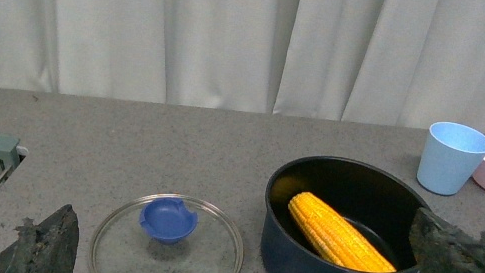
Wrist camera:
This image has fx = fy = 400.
What's the distance from the claw tips to the corn seen at (340, 231) in metres? Answer in a sentence.
Measured at the fingertips, my distance to the corn seen at (340, 231) is 0.33 m.

What's the distance from the claw tips to the lid seen at (125, 266) in metres? Answer in a sentence.
Measured at the fingertips, my distance to the lid seen at (125, 266) is 0.35 m.

What's the distance from the claw tips to the pot seen at (305, 271) in metres? Answer in a sentence.
Measured at the fingertips, my distance to the pot seen at (305, 271) is 0.29 m.

